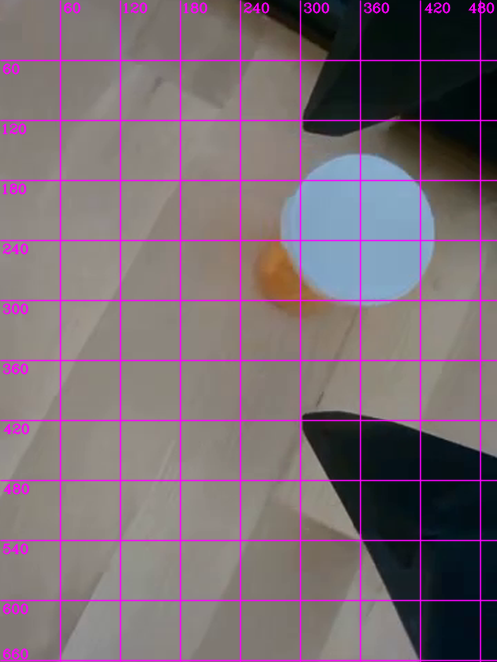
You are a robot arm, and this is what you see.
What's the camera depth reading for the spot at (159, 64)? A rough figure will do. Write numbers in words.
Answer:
Nineteen centimetres.
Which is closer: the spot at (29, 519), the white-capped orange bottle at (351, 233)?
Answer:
The white-capped orange bottle at (351, 233).
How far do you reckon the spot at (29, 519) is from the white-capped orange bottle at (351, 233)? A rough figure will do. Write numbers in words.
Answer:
Sixteen centimetres.
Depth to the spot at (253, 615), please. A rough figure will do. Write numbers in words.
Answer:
Eighteen centimetres.
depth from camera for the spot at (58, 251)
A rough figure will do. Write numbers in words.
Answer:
Eighteen centimetres.
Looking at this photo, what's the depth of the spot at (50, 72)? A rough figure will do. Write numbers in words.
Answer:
Eighteen centimetres.
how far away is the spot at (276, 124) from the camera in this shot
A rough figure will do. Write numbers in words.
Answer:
Twenty centimetres.
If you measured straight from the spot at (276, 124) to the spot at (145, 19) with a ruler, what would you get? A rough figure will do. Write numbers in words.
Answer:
Seven centimetres.
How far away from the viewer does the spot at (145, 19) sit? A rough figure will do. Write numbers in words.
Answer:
Nineteen centimetres.
